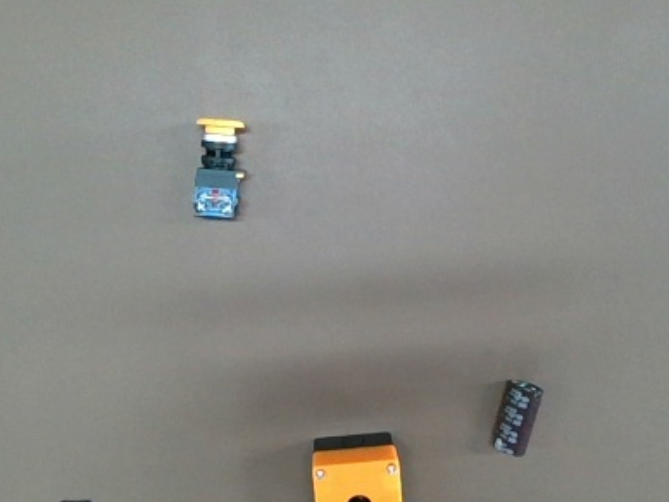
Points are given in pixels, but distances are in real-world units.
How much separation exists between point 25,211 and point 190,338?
0.177 meters

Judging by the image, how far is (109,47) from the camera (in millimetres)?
558

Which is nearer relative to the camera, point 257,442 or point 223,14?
point 223,14

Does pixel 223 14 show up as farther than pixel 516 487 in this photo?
No

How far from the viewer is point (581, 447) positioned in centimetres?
60.4

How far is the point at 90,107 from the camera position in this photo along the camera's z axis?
1.846 feet

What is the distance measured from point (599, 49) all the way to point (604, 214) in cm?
14.0

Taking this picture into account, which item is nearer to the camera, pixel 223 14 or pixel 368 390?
pixel 223 14

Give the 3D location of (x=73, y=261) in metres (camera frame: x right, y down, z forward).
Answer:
(-0.225, 0.009, 0.577)

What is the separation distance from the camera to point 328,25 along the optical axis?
0.559m

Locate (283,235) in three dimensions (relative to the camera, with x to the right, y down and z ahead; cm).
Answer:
(-4.4, -1.3, 57.8)

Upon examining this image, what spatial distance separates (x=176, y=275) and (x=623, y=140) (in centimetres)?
40.2

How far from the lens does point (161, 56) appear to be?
559mm

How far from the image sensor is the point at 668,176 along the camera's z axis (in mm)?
578

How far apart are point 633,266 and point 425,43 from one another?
0.266 m

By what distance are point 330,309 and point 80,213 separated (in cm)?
23.0

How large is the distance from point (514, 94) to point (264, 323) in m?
0.291

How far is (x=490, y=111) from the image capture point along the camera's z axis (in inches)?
22.40

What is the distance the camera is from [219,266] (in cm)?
58.0

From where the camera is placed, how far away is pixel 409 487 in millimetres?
605

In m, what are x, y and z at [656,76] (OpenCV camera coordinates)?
(0.274, -0.148, 0.568)
